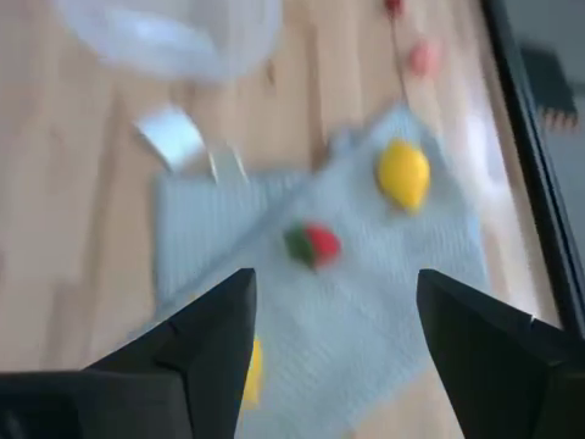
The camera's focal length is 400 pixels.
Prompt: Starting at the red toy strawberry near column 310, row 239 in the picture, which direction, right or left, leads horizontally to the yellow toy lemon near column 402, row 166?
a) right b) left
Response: a

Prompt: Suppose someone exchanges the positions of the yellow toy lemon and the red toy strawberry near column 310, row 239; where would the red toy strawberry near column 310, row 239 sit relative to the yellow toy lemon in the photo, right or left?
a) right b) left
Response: a

